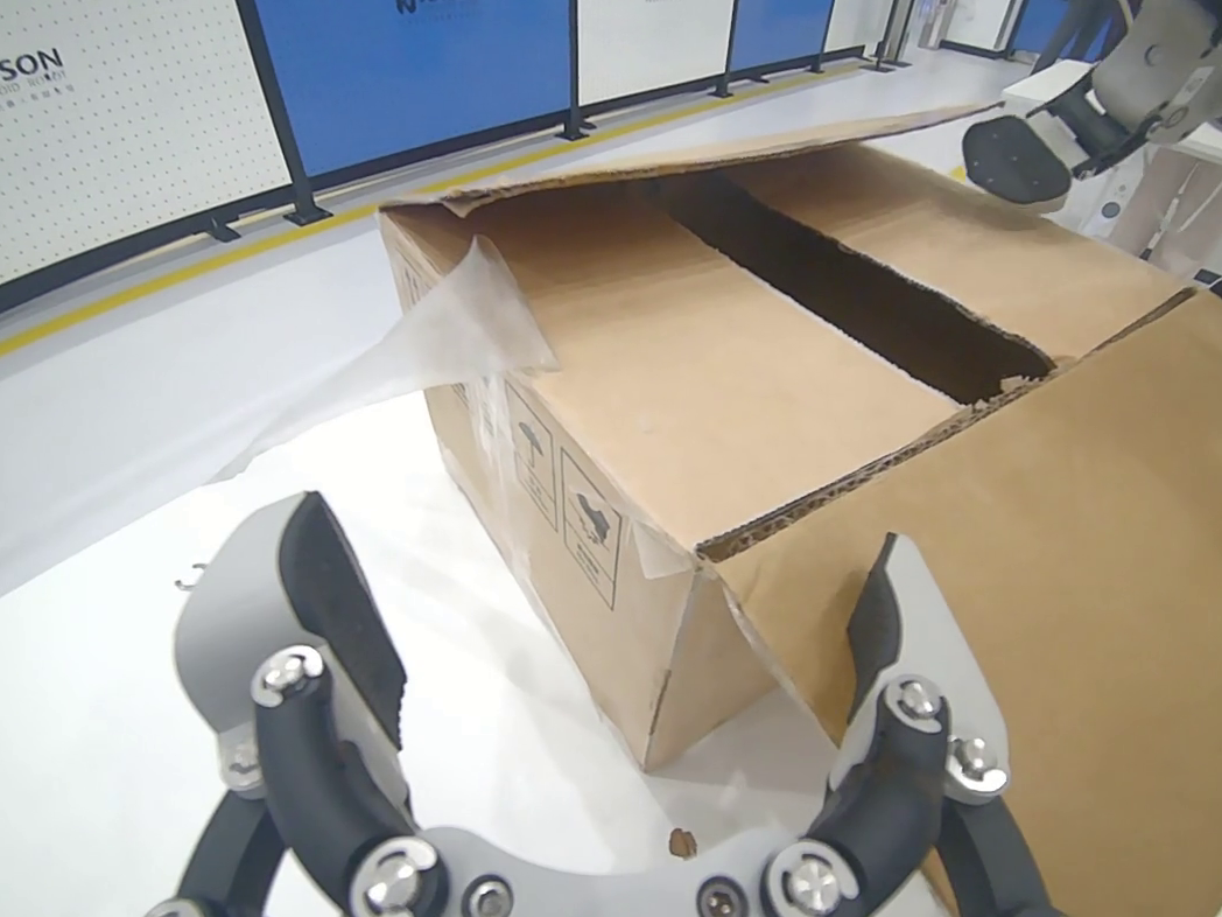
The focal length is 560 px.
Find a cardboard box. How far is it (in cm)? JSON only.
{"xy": [812, 345], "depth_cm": 19.3}
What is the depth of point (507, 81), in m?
2.393
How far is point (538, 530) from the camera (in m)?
0.230
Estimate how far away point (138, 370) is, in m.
1.417
